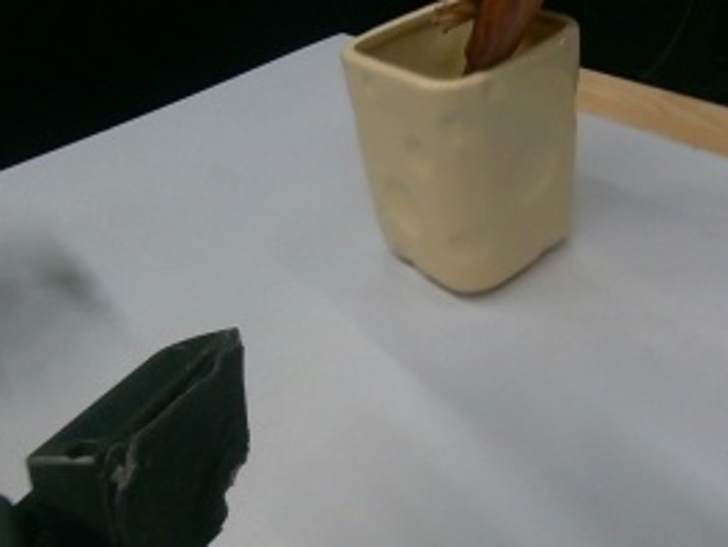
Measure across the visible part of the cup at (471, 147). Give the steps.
Physical size ≈ 9.8 cm
Edges: (361, 147), (575, 147)
Size in the image = 575 - 361 = 214 px
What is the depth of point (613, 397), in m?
0.246
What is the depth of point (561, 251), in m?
0.315
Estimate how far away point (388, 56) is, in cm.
27.4
